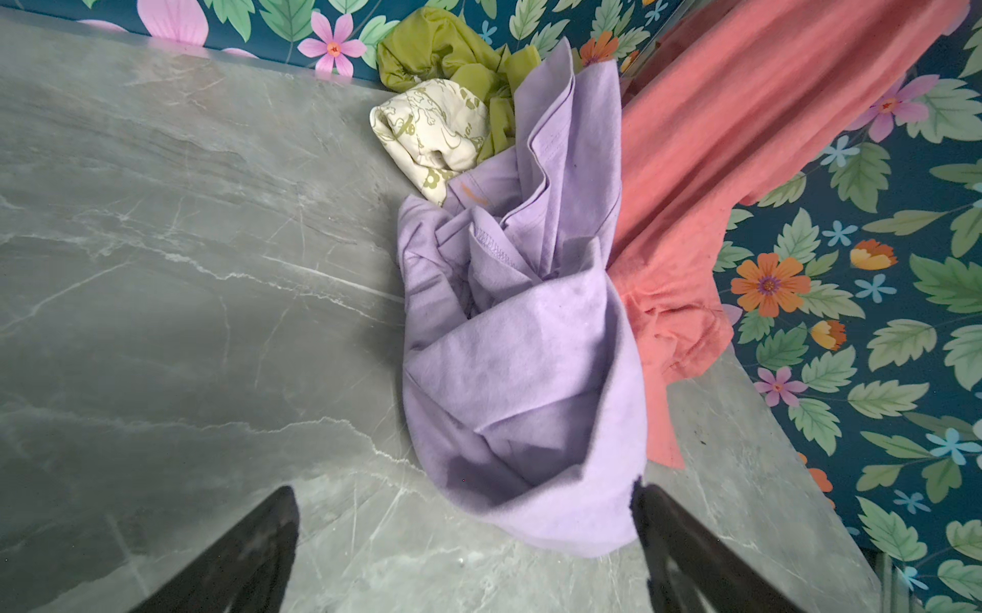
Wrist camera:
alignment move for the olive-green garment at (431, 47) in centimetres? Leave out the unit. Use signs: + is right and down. -3.7, -15.5
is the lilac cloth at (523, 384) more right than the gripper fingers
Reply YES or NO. YES
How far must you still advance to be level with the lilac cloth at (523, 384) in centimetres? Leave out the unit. 9.1
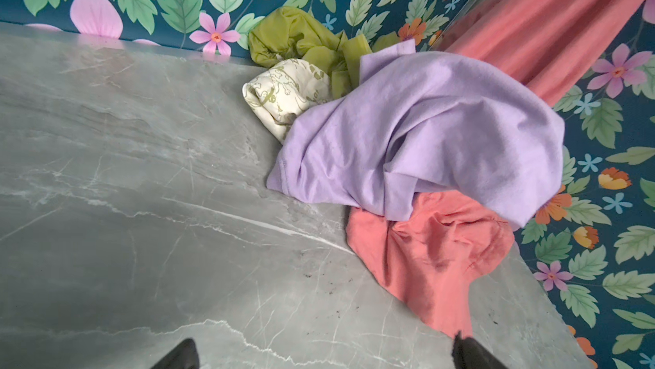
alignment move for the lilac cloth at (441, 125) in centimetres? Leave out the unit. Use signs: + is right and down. 10.0, -4.2
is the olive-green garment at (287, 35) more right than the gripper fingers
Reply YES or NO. NO
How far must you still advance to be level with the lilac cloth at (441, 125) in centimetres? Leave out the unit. 17.4
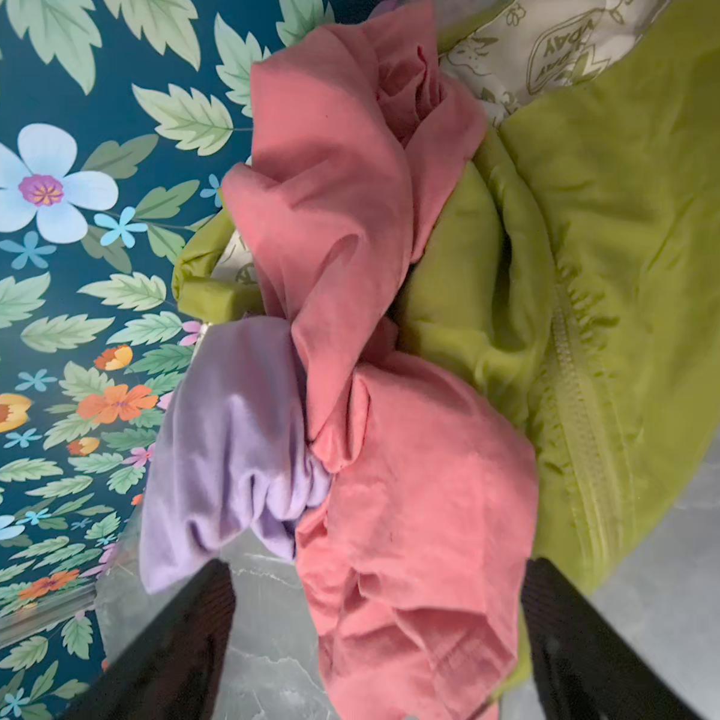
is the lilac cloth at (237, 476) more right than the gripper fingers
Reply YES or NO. NO
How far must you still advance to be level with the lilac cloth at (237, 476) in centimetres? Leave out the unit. 7.8
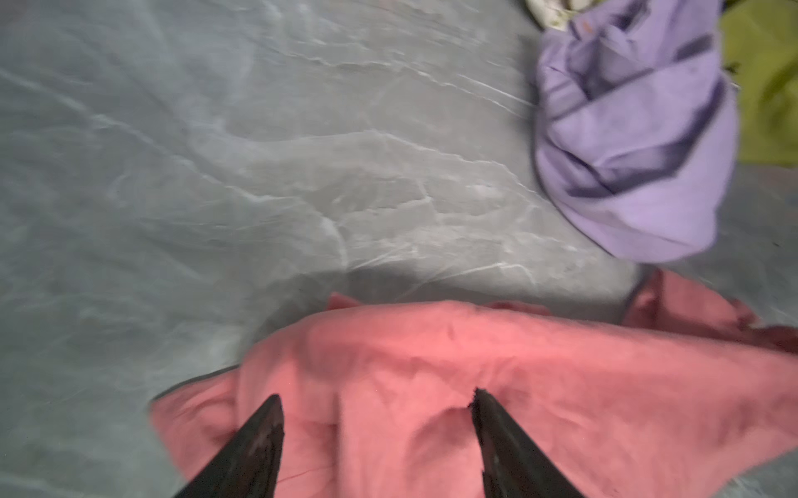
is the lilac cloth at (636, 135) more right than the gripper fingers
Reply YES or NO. YES
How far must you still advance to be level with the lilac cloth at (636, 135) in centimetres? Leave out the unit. 20.0
